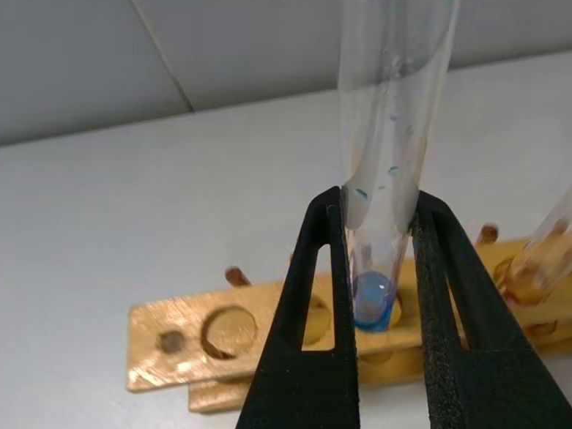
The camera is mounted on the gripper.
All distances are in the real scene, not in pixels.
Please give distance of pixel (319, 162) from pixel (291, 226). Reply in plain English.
About 2.1 inches.
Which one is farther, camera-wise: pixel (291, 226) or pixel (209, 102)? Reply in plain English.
Pixel (209, 102) is the farther one.
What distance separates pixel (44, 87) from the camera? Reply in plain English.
It's about 14.4 inches away.
